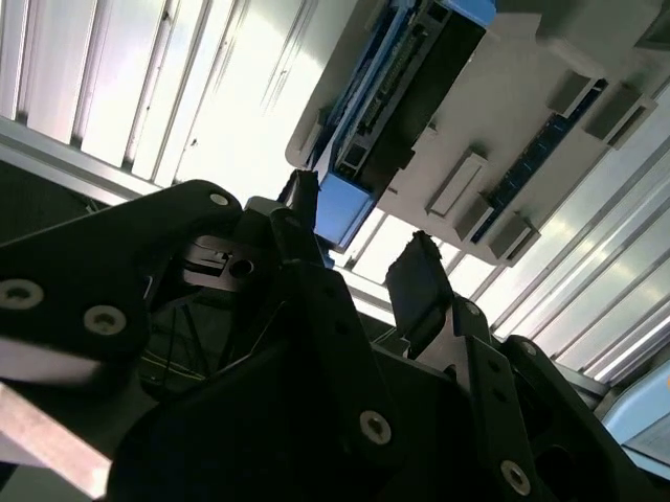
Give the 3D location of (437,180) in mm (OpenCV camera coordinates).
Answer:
(79, -52, 316)

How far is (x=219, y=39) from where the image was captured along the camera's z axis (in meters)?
0.28

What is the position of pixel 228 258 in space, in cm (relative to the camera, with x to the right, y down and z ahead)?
(-2.6, 0.2, 10.3)

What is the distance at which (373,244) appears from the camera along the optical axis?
0.36 m

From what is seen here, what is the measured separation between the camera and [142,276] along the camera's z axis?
0.08 metres

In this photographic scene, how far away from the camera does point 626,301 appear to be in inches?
15.09

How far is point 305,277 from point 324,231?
0.08m

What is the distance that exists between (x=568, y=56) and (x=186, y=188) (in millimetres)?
142

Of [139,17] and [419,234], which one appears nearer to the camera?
[419,234]

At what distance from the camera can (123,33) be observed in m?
0.28

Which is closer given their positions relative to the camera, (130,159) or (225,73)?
(225,73)

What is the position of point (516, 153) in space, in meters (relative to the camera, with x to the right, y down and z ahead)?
(0.136, -0.071, 0.305)

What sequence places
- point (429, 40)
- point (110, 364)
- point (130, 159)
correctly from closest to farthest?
point (110, 364), point (429, 40), point (130, 159)

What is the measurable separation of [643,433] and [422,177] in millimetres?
375

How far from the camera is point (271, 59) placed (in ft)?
0.93

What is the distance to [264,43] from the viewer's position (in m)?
0.28

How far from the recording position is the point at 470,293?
383 mm

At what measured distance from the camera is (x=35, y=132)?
30.7 cm

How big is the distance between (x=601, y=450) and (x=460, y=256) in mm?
283

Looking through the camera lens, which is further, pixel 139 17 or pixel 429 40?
pixel 139 17

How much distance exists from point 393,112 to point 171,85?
0.686 ft

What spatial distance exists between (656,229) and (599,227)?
49 mm

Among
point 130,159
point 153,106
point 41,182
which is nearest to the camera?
point 153,106
